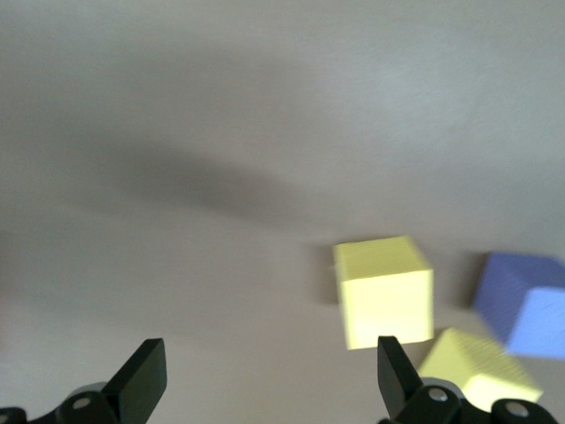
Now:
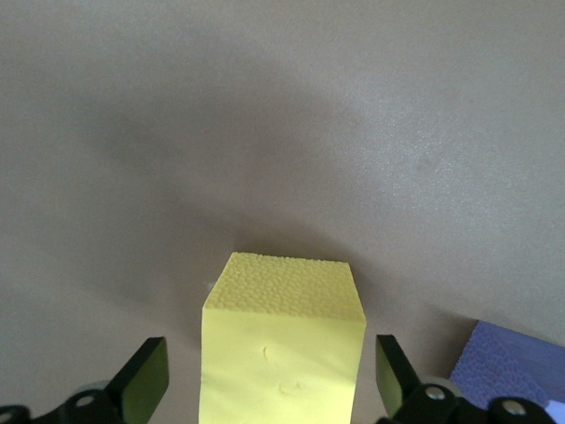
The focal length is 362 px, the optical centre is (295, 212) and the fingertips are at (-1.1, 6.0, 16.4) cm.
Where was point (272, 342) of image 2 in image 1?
[386, 293]
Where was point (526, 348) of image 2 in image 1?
[520, 263]
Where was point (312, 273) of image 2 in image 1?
[390, 248]
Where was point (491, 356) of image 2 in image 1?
[500, 272]
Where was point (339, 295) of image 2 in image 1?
[411, 259]
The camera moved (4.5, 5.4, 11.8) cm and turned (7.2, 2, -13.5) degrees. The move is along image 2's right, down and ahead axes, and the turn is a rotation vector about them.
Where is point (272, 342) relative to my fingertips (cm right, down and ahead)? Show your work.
In image 1: (386, 293)
Lens distortion: small
Without the rotation = (386, 293) rotated by (-7.2, -2, 13.5) degrees = (349, 360)
Shift in x = 349 - 272 = 77 px
Pixels from centre = 349 - 295 = 54 px
Depth = (focal length * move right - pixels from centre * move ahead) / shift = (362 * 4.5 - 54 * 11.8) / 77 = (1629 - 637.2) / 77 = 991.8 / 77 = 12.9 cm
Right of the camera = (x - centre x) * depth / focal length = (272 - 295) * 12.9 / 362 = -0.8 cm
Down from the camera = (y - centre y) * depth / focal length = (342 - 212) * 12.9 / 362 = 4.6 cm
Offset = (right, down, depth) - fingertips = (-0.8, 4.6, 12.9) - (-1.1, 6.0, 16.4) = (0.3, -1.4, -3.5) cm
Would closing now pinch that exact spot? maybe
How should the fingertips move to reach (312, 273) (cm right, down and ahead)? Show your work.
In image 1: (390, 248)
Lens distortion: small
Without the rotation = (390, 248) rotated by (-7.2, -2, 13.5) degrees = (362, 314)
Shift in x = 362 - 312 = 50 px
Pixels from centre = 362 - 295 = 67 px
Depth = (focal length * move right - pixels from centre * move ahead) / shift = (362 * 4.5 - 67 * 11.8) / 50 = (1629 - 790.6) / 50 = 838.4 / 50 = 16.8 cm
Right of the camera = (x - centre x) * depth / focal length = (312 - 295) * 16.8 / 362 = 0.8 cm
Down from the camera = (y - centre y) * depth / focal length = (273 - 212) * 16.8 / 362 = 2.8 cm
Offset = (right, down, depth) - fingertips = (0.8, 2.8, 16.8) - (-1.1, 6.0, 16.4) = (1.9, -3.2, 0.4) cm
Would closing now pinch that exact spot? no
